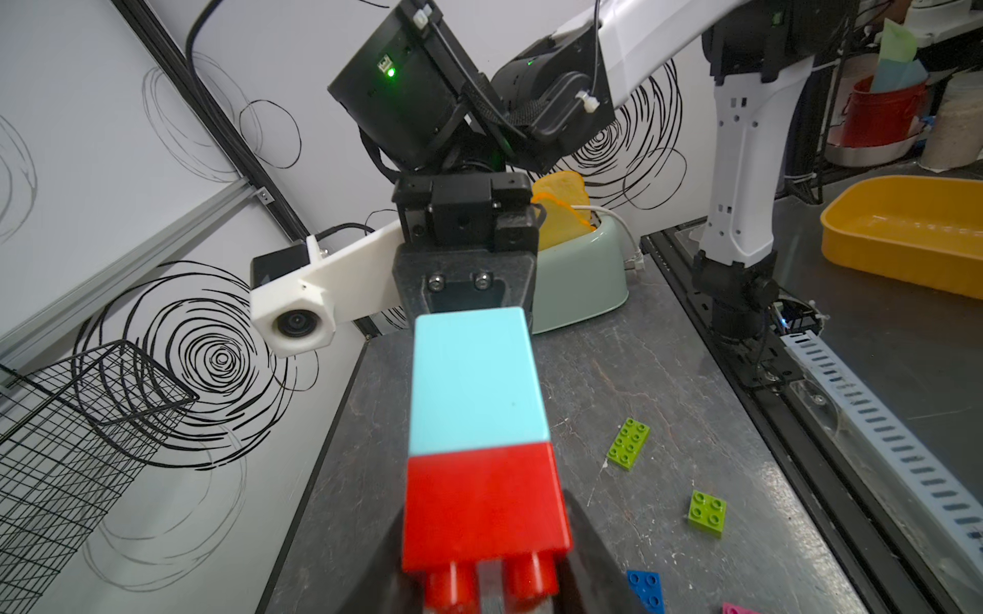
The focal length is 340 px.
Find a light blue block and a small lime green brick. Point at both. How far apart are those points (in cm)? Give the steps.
Light blue block: at (476, 406), depth: about 8.1 cm
Small lime green brick: at (626, 448), depth: about 45.8 cm
Difference across the image: about 24.1 cm
Depth difference = 45.8 - 8.1 = 37.7 cm
Straight-line distance = sqrt(difference across the image^2 + depth difference^2) = sqrt(24.1^2 + 37.7^2) = 44.7 cm
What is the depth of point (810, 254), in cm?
57.5
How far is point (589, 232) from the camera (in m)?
0.570
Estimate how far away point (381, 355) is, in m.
0.839
